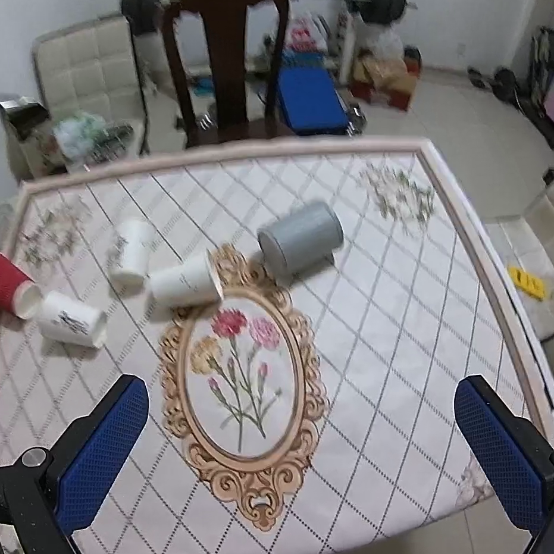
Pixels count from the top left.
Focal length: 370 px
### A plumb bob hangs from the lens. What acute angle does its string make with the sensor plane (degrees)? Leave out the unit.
59

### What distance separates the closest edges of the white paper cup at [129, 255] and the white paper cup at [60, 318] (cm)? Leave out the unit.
5.4

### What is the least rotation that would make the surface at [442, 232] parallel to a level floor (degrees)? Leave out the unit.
0

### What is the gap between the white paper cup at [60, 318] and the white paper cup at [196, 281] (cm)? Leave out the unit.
7.6

